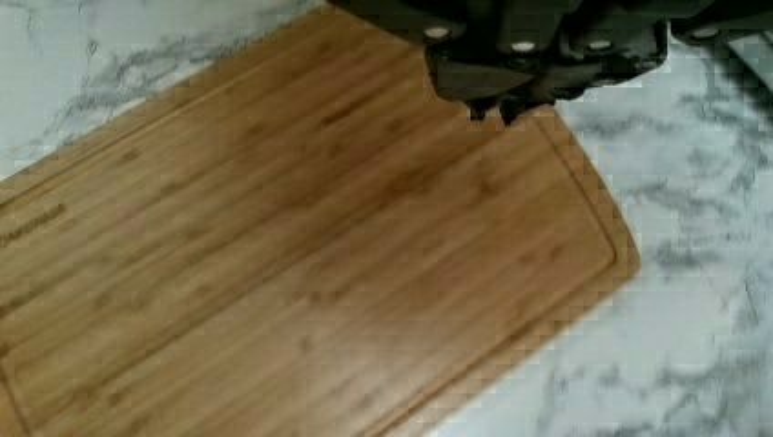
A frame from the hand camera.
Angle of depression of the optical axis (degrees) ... 74°
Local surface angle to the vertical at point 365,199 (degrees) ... 89°
